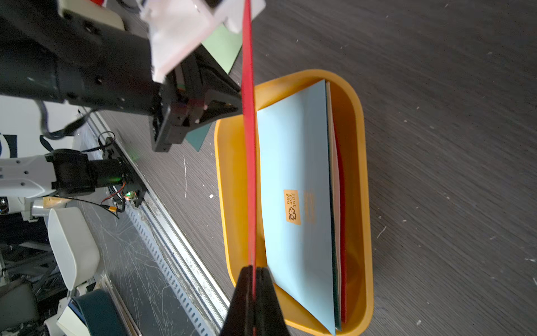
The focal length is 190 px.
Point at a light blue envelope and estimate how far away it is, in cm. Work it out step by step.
Pixel: (291, 123)
Opposite edges: (291, 95), (300, 304)
Size in pixels = √((300 - 291)² + (304 - 95)²) = 209 px
Real size ≈ 21.2 cm
Distance from the camera = focal length · real size / size in pixels = 190 · 21.2 / 209 = 19.3 cm
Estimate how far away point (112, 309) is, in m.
0.56
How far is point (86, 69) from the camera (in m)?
0.12
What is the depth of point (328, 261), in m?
0.17
